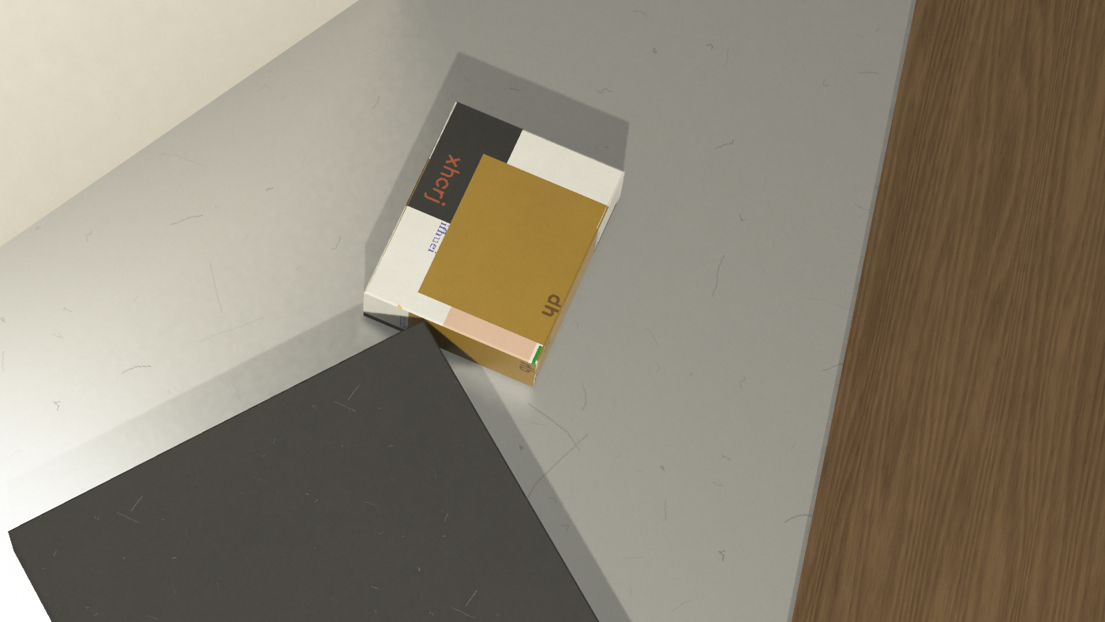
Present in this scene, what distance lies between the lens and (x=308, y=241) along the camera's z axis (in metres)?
1.475

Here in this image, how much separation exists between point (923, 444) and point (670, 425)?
3.338 feet

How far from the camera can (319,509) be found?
1.406m

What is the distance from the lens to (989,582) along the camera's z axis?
2.421 metres

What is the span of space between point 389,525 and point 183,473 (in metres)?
0.083

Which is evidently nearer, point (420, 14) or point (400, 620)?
point (400, 620)

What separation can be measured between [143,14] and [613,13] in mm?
231

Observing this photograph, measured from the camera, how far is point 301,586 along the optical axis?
4.578 feet

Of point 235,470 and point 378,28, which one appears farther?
point 378,28

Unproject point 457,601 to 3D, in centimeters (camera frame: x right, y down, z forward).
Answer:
(-3.7, 11.2, 139.7)

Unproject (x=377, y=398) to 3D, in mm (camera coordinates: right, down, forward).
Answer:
(-69, 34, 1423)

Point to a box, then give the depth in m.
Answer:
(493, 242), 1.449 m

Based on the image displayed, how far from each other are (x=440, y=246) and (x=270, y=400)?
0.094 m

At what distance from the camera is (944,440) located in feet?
8.052

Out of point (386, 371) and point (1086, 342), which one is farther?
point (1086, 342)

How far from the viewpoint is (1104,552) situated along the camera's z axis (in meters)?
2.433

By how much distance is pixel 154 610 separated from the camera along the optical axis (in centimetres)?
138.9

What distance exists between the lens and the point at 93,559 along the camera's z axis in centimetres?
139.4
